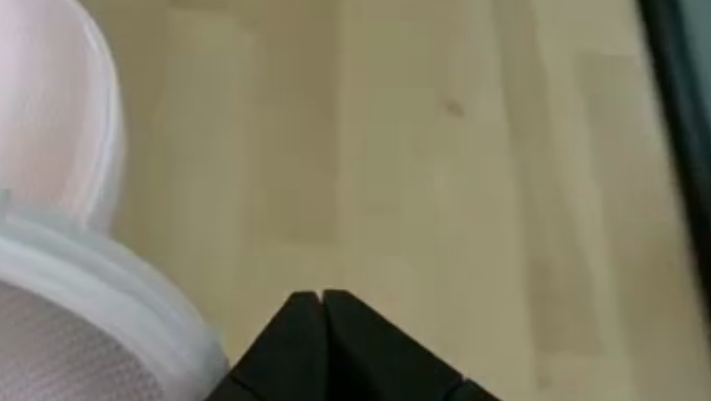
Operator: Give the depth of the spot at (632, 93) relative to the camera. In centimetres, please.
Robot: 42.2 centimetres
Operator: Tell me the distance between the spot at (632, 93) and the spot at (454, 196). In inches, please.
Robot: 5.4 inches
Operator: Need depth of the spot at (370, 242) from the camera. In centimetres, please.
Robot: 33.7 centimetres
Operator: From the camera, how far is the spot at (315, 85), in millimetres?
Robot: 364 millimetres
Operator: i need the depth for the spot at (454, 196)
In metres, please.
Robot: 0.361 metres
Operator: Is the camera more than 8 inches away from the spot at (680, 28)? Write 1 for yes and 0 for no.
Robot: 1
